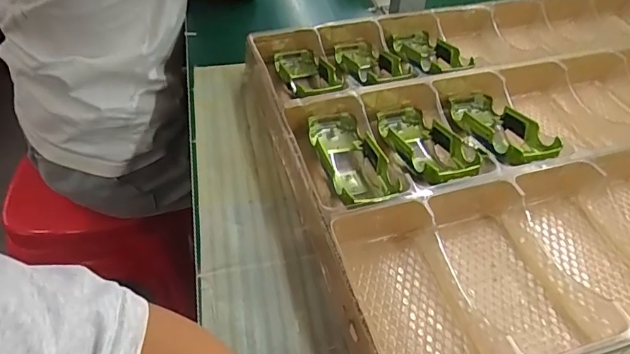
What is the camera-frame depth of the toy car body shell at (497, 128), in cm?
46.9
